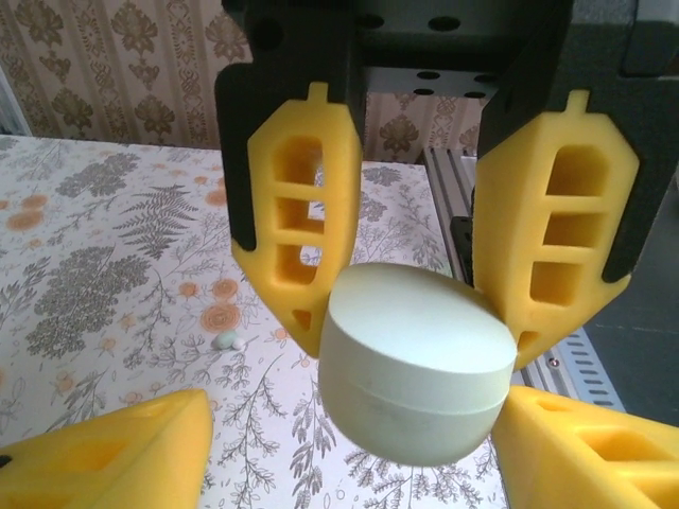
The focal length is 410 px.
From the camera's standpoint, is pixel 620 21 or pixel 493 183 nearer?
pixel 620 21

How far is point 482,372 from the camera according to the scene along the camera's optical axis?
7.0 centimetres

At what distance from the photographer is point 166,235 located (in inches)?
20.07

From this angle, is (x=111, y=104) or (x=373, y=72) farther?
(x=111, y=104)

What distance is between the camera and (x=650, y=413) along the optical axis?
37.6cm

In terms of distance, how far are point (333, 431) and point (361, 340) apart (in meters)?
0.301

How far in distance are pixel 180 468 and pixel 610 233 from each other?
9.5 centimetres

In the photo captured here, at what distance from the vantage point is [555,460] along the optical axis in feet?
0.212

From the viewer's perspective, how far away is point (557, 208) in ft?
0.264

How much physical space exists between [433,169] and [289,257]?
0.621 metres

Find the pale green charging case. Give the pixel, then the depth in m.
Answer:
(412, 366), 0.069 m

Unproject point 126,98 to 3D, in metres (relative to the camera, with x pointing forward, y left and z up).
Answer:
(0.689, 0.364, 0.264)

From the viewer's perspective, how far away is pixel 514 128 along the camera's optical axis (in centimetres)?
8.5

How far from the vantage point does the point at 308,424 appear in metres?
0.346

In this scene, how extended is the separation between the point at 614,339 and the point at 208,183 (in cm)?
54.9

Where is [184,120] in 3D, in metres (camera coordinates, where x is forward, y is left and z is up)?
(0.712, 0.276, 0.234)

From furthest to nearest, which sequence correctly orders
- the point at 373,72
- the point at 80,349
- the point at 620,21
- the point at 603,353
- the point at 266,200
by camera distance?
1. the point at 603,353
2. the point at 80,349
3. the point at 373,72
4. the point at 266,200
5. the point at 620,21

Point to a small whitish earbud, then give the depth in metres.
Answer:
(228, 341), 0.390 metres

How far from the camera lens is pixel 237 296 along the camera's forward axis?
44.5 centimetres
